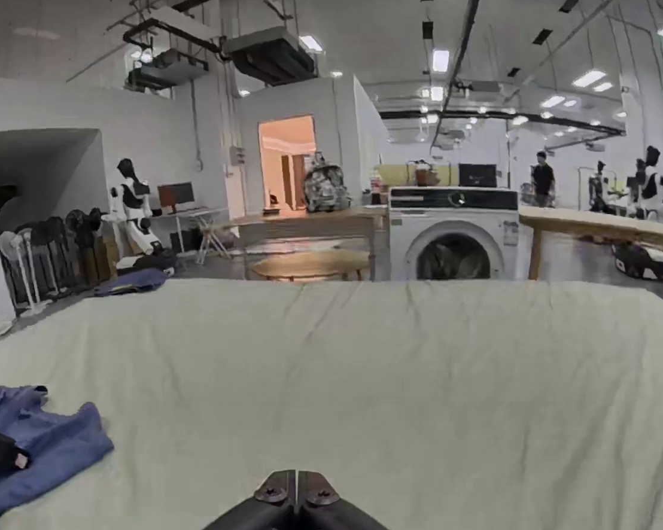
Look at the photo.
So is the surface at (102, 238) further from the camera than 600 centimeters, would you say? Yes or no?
No
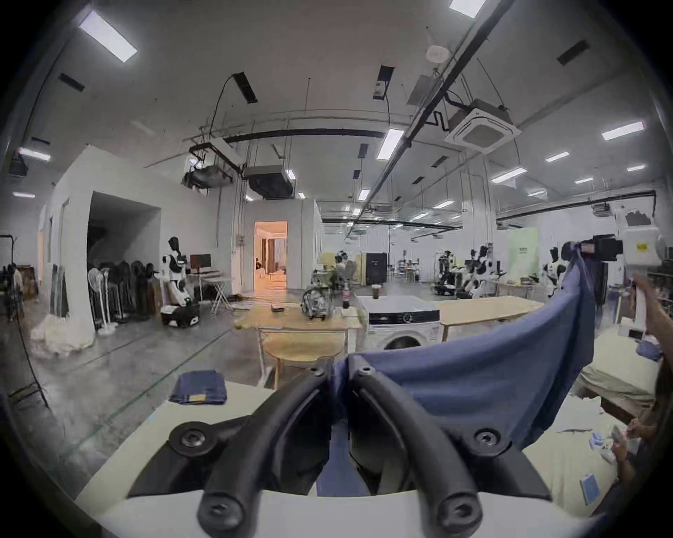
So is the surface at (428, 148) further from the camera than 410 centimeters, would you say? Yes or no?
Yes
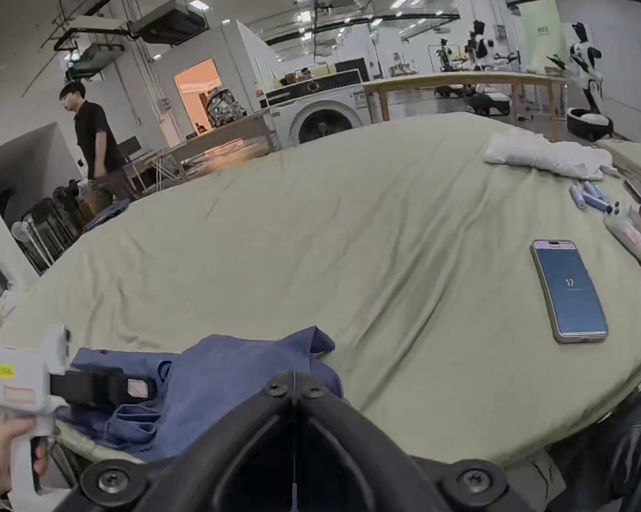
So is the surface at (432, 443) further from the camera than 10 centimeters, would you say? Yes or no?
Yes
